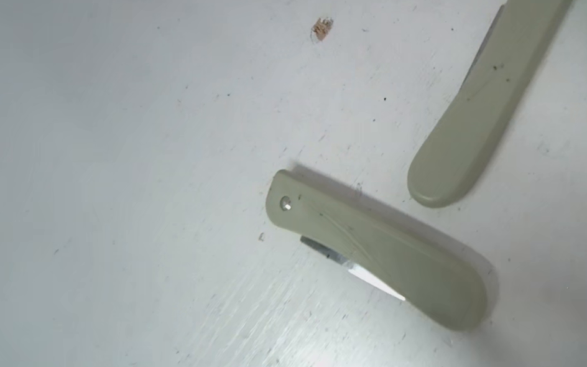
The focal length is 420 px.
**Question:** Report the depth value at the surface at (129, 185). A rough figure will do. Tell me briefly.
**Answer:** Looks like 23 cm.

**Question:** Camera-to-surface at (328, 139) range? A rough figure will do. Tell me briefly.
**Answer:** 18 cm.

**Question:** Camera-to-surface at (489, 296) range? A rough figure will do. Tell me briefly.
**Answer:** Maybe 14 cm.

